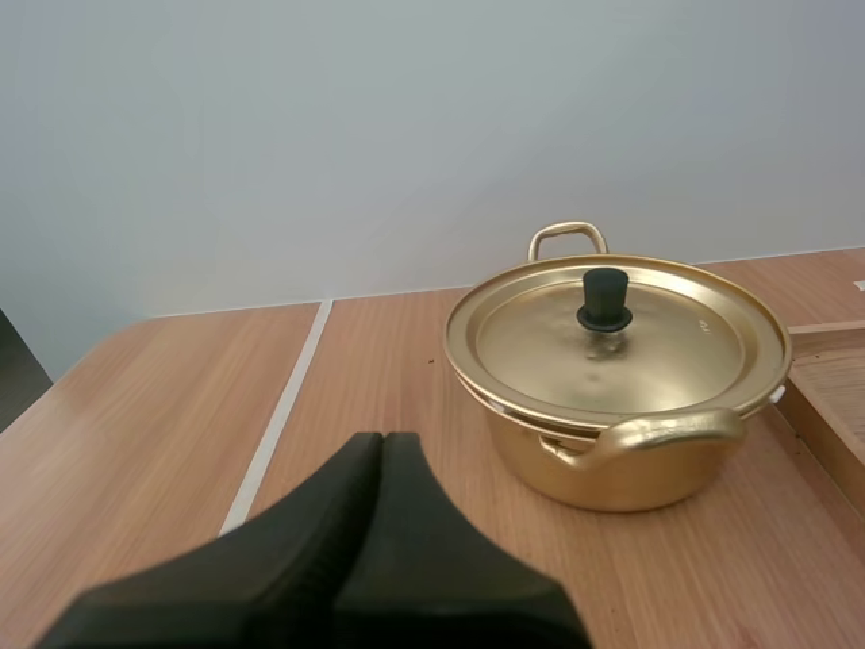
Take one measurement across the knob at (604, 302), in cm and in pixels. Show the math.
Actual size ~ 3.2 cm
Opposite edges: (604, 268), (604, 331)
Size in pixels = 331 - 268 = 63 px
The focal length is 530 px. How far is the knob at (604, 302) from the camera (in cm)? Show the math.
Distance from the camera = focal length * actual size / size in pixels = 530 * 3.2 / 63 = 26.9 cm
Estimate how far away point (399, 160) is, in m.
0.439
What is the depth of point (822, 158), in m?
0.426
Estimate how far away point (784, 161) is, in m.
0.428
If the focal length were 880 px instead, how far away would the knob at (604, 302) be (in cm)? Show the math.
Distance from the camera = focal length * actual size / size in pixels = 880 * 3.2 / 63 = 44.7 cm
